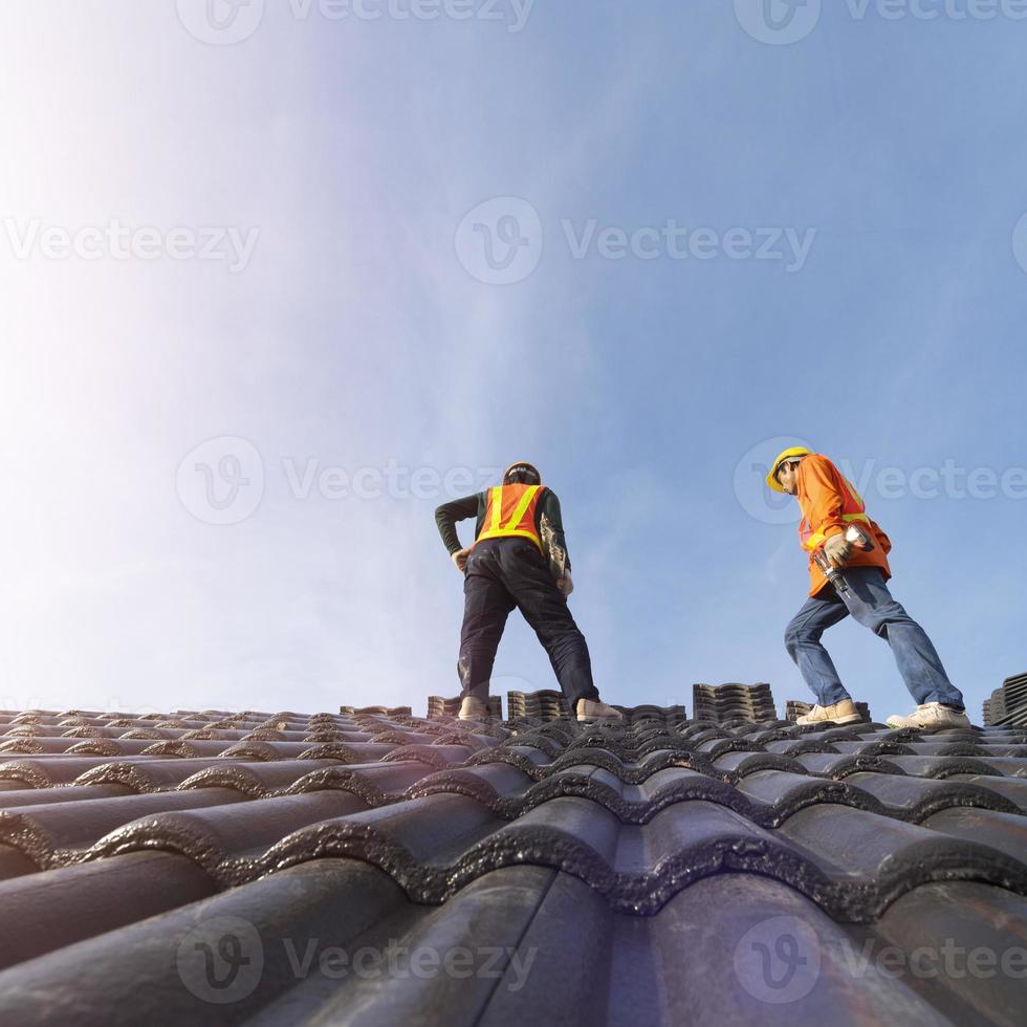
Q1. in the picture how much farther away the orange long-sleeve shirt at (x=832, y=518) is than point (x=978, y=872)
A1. By about 2.90 m.

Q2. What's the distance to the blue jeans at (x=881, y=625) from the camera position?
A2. 4.32 m or so.

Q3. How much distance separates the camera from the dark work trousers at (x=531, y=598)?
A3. Maybe 4.64 m.

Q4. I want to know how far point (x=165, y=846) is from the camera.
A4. I'd estimate 1.68 m.

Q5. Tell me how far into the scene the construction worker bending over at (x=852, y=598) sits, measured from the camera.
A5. Its depth is about 4.43 m.

